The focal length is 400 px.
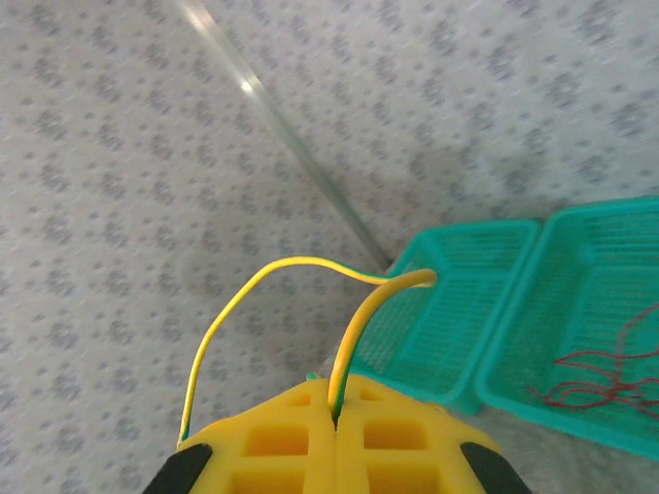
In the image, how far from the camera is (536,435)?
0.51 meters

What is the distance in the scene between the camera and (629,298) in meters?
0.57

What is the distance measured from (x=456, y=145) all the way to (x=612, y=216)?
256mm

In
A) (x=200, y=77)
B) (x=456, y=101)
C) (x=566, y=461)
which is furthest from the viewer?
(x=200, y=77)

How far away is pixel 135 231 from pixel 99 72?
285mm

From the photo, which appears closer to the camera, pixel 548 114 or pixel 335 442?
pixel 335 442

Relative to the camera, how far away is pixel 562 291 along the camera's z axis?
0.61m

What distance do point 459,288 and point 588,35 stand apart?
0.47m

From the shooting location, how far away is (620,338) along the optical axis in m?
0.53

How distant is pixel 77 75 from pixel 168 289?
1.324ft

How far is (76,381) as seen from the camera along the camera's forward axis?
26.28 inches

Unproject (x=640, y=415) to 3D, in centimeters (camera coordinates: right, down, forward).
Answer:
(35.5, 19.2, 45.6)

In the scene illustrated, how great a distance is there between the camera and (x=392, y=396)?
81mm

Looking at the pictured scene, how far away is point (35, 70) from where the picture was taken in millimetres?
649

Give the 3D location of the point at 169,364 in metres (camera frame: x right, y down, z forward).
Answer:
(-0.305, 0.222, 0.756)

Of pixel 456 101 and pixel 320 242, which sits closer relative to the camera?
pixel 456 101

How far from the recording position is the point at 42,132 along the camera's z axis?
652 mm

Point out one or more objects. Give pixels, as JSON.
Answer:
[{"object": "yellow-green cable", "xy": [356, 329]}]
